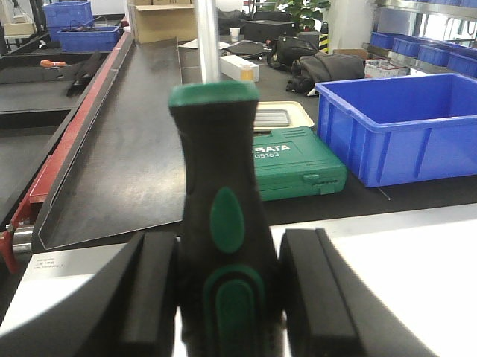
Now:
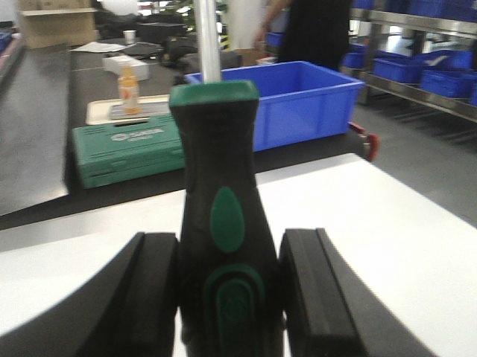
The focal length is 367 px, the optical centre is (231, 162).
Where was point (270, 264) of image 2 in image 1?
on the gripper
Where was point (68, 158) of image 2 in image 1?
hidden
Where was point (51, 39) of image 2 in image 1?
[159, 34]
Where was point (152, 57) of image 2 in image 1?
[259, 57]
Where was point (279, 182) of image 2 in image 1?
[433, 227]
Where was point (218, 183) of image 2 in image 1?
moved
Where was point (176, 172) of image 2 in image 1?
[304, 199]
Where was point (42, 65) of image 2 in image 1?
[152, 60]
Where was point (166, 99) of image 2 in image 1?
[281, 106]
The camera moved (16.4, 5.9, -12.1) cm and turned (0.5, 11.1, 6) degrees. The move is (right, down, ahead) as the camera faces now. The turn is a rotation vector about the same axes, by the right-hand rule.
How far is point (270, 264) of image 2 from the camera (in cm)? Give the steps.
Same point in image 1: it moves with the camera, so can't triangulate
Estimated depth ~ 10.2 cm
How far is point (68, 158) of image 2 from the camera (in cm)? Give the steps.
Same point in image 1: hidden, so can't triangulate
Estimated depth ~ 95.5 cm
